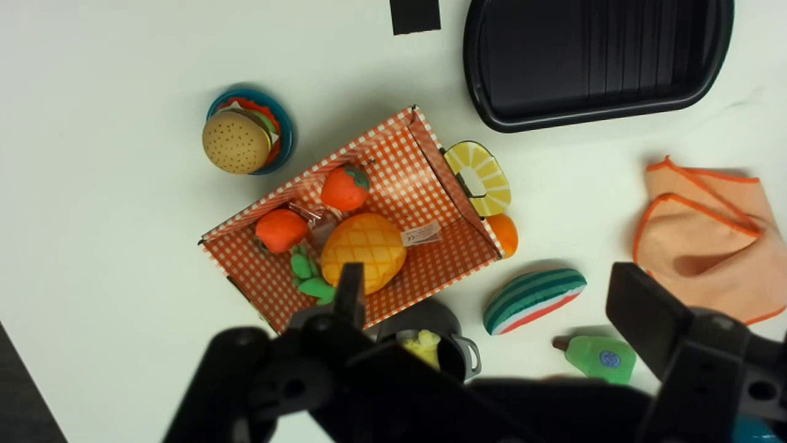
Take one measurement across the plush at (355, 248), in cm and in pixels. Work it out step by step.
Real span ~ 8.2 cm
Opposite edges: (335, 228), (388, 281)
Span in the image = sqrt((388 - 335)**2 + (281 - 228)**2) = 75 px
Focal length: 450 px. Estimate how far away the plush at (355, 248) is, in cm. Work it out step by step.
Distance = focal length * real span / span in the image = 450 * 8.2 / 75 = 49.2 cm
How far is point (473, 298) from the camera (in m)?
0.598
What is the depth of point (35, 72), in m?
0.505
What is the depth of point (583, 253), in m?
0.566
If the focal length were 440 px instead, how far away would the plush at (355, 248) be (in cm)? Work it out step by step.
Distance = focal length * real span / span in the image = 440 * 8.2 / 75 = 48.1 cm
